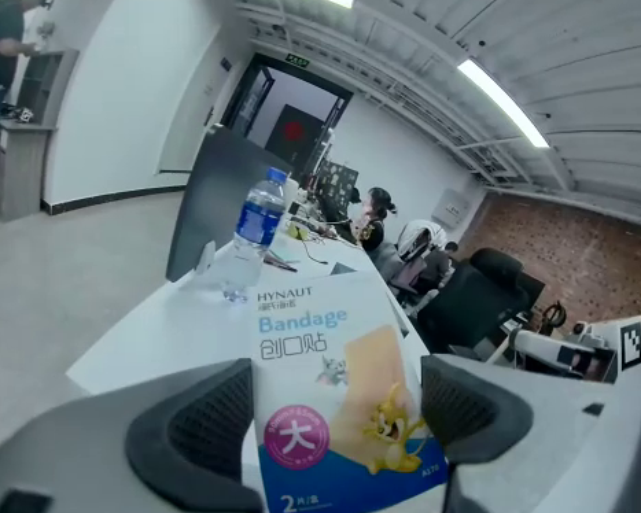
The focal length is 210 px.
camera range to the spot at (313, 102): 327 centimeters.
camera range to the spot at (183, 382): 6 centimeters.
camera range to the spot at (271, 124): 347 centimeters.
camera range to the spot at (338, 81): 294 centimeters.
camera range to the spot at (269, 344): 9 centimeters.
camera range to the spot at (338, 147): 341 centimeters.
